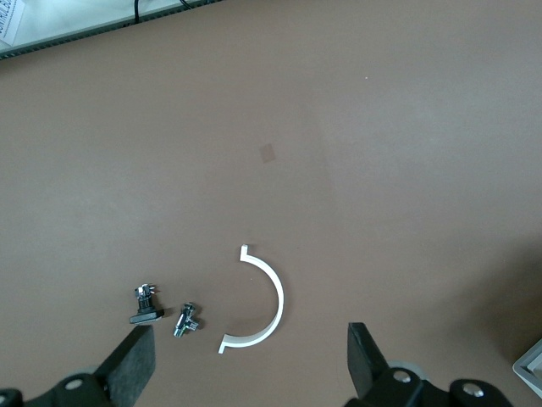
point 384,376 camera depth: 10.6 cm
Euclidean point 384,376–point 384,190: 49.7 cm
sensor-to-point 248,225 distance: 58.4 cm
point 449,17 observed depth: 55.7 cm
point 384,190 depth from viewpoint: 57.1 cm
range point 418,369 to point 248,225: 39.3 cm
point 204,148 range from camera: 58.4 cm
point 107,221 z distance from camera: 59.7 cm
